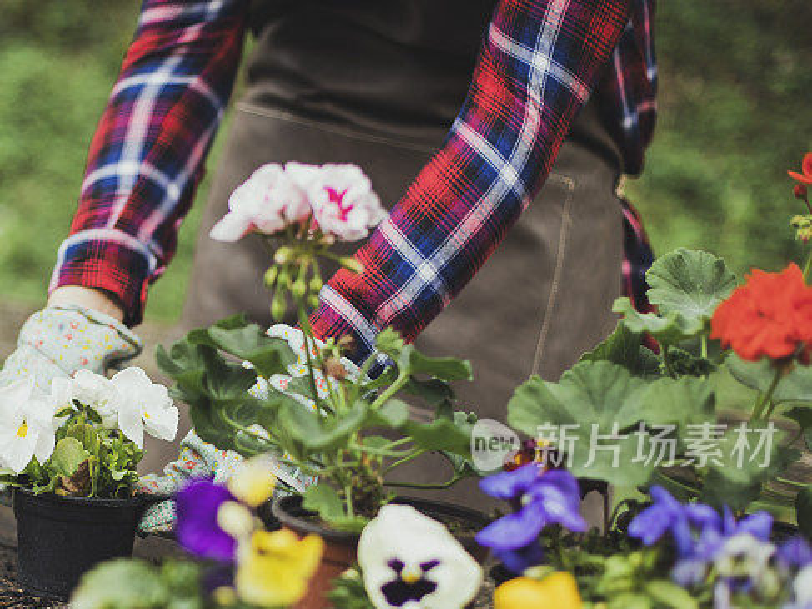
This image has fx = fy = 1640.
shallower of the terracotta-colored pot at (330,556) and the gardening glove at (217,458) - the terracotta-colored pot
